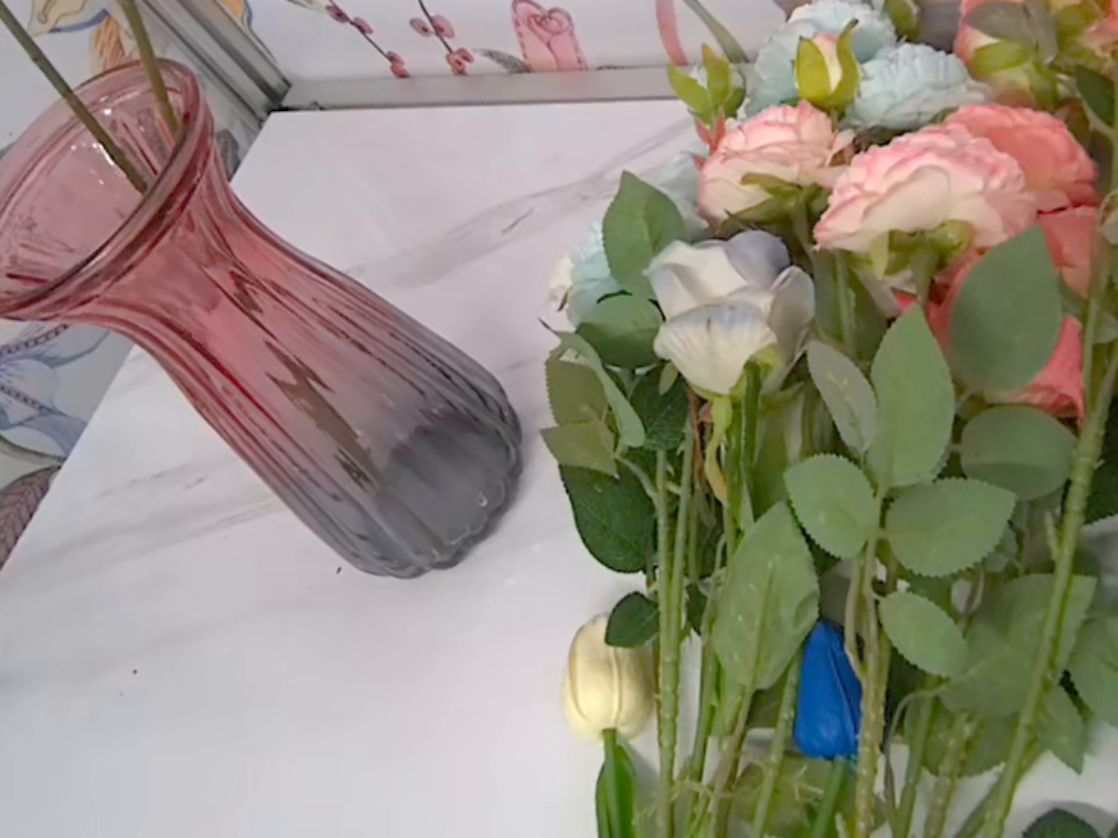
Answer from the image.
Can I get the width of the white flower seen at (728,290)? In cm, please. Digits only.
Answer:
5.5
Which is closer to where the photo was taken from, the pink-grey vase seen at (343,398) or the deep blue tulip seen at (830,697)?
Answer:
deep blue tulip
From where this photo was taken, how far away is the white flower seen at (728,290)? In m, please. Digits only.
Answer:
0.365
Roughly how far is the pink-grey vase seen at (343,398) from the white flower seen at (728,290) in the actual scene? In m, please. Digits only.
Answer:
0.155
